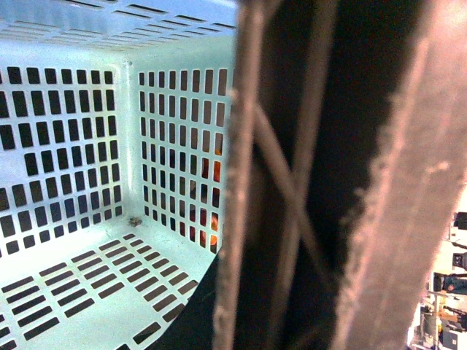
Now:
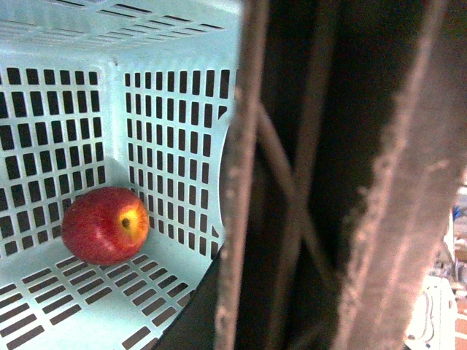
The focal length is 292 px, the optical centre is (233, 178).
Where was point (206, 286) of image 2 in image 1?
on the gripper
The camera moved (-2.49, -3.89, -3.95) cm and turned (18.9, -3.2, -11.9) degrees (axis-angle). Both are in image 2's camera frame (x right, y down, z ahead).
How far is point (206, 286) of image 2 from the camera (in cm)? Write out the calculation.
Same point in image 1: it moves with the camera, so can't triangulate
Estimated depth ≈ 8.1 cm
